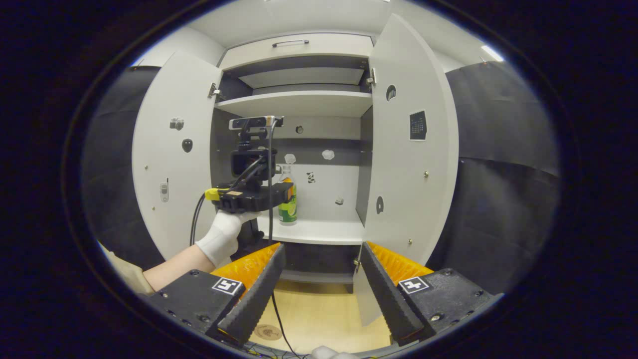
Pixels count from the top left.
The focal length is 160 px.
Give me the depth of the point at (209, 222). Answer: 392 millimetres
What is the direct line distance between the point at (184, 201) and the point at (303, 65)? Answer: 576 millimetres
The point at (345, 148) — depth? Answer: 641 millimetres
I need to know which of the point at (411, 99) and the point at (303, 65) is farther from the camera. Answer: the point at (303, 65)
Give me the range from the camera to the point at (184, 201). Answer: 287 millimetres
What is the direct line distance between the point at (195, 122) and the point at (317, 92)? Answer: 342 millimetres
